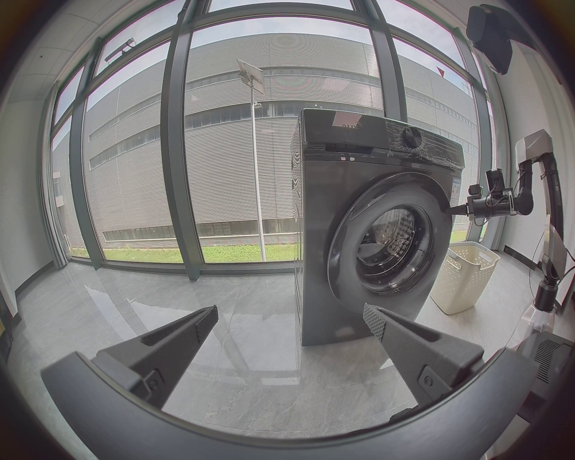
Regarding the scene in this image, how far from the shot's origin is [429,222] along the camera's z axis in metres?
0.402

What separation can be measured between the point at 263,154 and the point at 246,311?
0.949 meters

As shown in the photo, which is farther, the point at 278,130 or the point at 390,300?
the point at 278,130

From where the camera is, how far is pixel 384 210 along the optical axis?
1.245 feet

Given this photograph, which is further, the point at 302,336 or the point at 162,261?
the point at 162,261

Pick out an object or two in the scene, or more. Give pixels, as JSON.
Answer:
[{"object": "cream perforated plastic laundry basket", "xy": [464, 275]}]

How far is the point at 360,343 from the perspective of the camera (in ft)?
1.827

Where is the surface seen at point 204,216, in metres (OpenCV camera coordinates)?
(-0.594, -0.090, 1.048)

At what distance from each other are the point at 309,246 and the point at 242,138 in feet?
2.827

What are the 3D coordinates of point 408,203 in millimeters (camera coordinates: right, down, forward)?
(347, -74, 375)

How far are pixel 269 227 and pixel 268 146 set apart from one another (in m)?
0.549

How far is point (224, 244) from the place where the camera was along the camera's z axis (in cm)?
112.8

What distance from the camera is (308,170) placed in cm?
33.6

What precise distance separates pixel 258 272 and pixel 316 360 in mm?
726

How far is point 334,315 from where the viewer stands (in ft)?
1.636

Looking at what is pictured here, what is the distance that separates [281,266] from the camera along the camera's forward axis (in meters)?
1.136

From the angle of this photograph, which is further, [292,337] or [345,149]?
[292,337]

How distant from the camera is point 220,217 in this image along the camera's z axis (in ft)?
3.468
